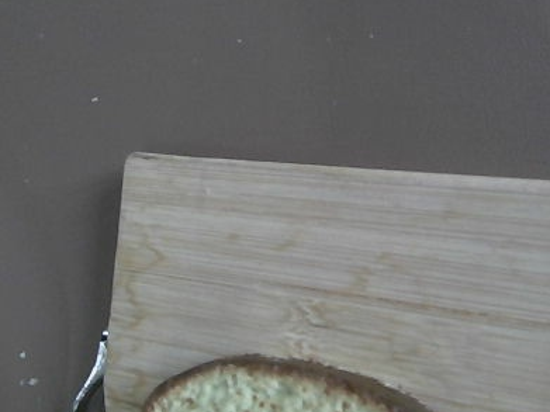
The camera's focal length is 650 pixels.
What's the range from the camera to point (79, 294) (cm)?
About 25.5 cm
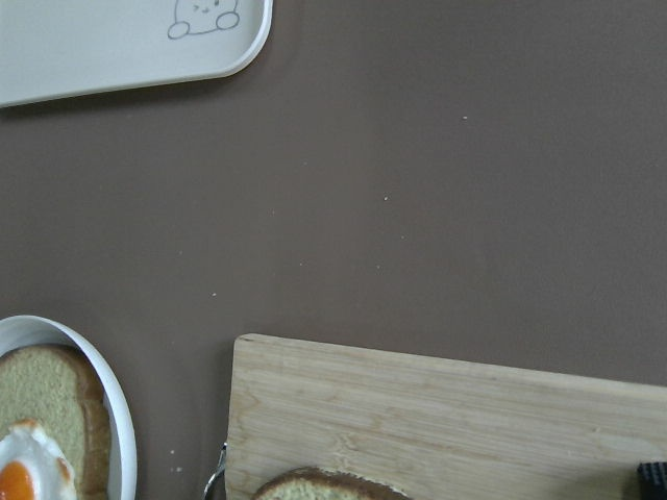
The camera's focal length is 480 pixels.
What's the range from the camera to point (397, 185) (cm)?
About 26.5 cm
